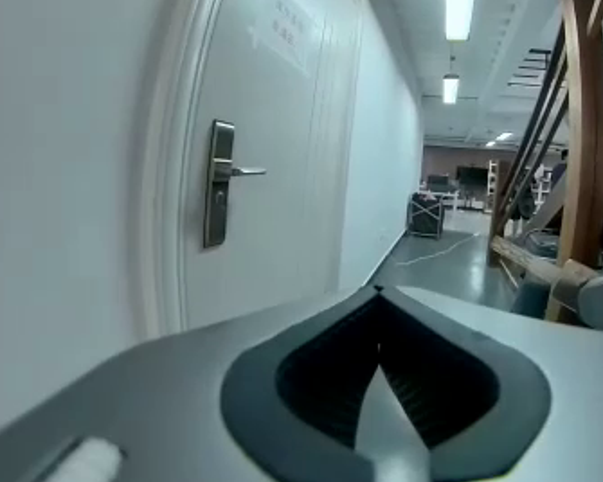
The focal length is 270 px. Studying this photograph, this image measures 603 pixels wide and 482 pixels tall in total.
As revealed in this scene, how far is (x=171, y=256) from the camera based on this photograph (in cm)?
65.0

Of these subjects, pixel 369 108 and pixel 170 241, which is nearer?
pixel 170 241

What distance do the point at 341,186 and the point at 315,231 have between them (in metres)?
0.30

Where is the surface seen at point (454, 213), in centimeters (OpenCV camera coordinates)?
(228.6, -33.1, 369.7)

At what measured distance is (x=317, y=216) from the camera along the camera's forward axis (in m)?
1.27

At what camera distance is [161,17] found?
424 mm

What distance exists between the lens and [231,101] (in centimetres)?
67.7

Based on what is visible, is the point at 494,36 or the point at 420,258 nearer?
the point at 494,36

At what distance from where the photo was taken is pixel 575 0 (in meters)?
0.49

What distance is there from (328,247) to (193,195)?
2.886 feet

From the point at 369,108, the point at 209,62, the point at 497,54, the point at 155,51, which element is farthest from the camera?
the point at 497,54

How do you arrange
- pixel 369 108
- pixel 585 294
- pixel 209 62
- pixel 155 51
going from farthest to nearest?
pixel 369 108, pixel 209 62, pixel 155 51, pixel 585 294

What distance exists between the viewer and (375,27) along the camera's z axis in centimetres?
137.8

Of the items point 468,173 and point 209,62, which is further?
point 468,173

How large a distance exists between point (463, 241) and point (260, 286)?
337.0 cm

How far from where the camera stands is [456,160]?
347.6cm

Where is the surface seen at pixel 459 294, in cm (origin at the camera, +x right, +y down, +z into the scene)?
(130.4, 52.2, 212.5)

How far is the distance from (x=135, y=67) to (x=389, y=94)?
205.3 centimetres

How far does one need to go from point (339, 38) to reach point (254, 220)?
3.015ft

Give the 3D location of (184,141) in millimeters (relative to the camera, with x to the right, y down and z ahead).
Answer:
(-275, -211, 596)

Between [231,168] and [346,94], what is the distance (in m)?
0.84

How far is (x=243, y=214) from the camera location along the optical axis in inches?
33.37

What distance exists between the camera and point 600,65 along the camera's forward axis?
1.783 feet
